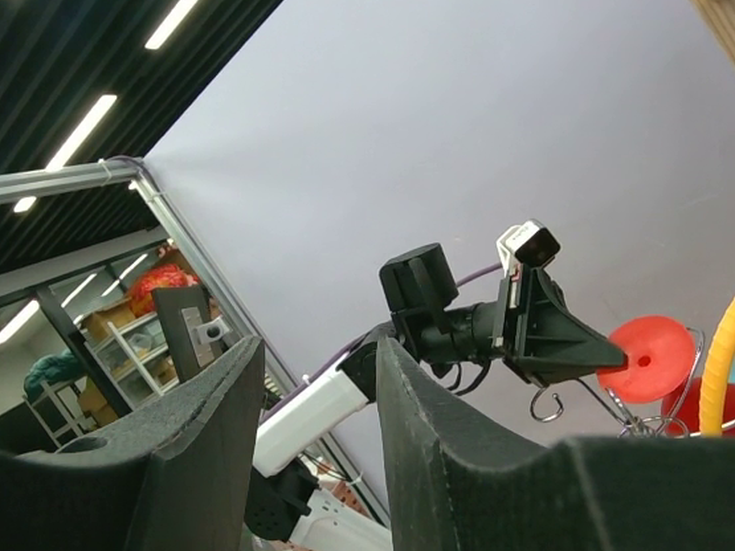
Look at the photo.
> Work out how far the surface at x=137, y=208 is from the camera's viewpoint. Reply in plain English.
The surface at x=137, y=208 appears at a camera distance of 477.1 centimeters.
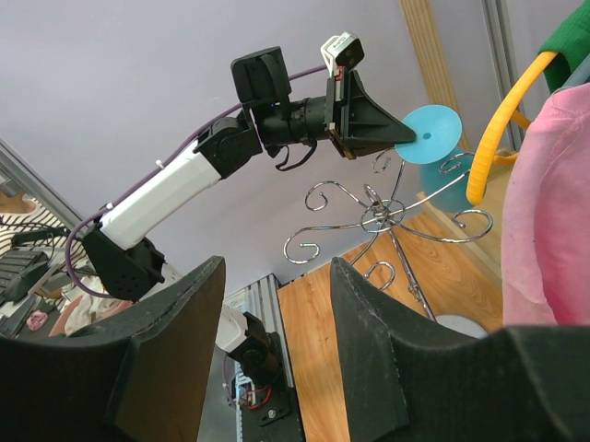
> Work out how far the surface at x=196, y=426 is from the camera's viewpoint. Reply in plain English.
The surface at x=196, y=426 appears at a camera distance of 10.9 centimeters.
